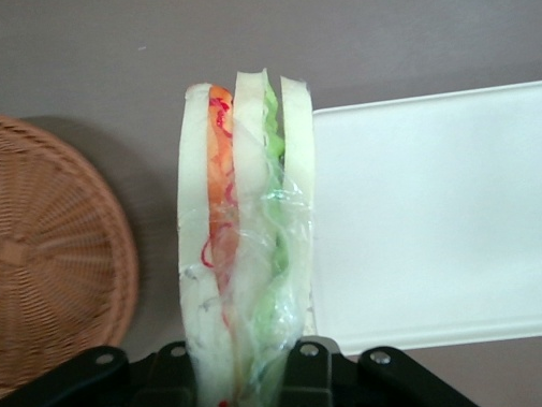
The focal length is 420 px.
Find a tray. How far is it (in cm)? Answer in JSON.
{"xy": [478, 221], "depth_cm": 43.1}
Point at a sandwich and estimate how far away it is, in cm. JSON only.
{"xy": [247, 243], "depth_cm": 12.8}
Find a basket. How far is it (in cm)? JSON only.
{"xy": [22, 253], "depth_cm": 43.6}
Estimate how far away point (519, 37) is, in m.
0.40
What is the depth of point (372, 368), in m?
0.11
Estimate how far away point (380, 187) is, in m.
0.43
